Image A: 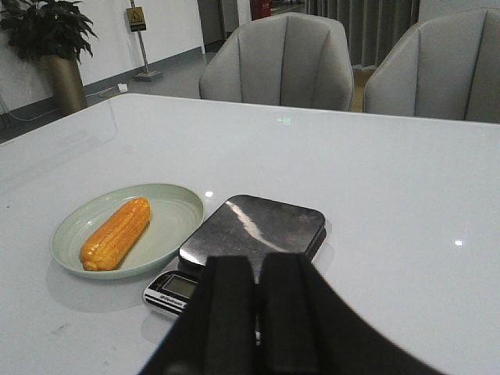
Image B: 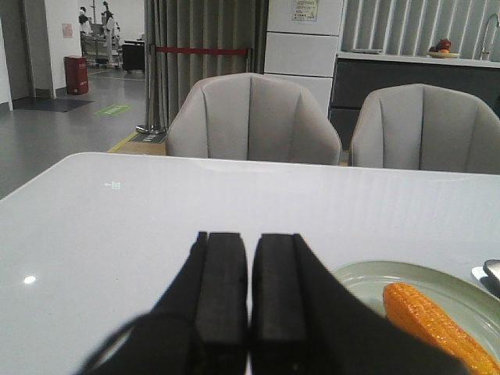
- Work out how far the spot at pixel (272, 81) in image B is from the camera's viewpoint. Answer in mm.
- Around 1175 mm
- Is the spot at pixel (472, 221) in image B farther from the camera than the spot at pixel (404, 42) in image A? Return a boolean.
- False
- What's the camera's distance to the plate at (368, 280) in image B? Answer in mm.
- Around 443 mm
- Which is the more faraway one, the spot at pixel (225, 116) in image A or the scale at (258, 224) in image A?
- The spot at pixel (225, 116) in image A
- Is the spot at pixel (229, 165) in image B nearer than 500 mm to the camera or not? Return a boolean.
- False
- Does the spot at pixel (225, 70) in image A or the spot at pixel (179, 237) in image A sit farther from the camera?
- The spot at pixel (225, 70) in image A
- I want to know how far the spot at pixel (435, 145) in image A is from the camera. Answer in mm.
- Around 691 mm
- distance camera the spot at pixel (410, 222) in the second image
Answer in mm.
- Around 626 mm
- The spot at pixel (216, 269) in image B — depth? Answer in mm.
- Around 92 mm
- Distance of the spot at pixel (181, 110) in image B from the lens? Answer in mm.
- Around 1098 mm
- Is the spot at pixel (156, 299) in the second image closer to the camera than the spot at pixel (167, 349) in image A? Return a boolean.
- False
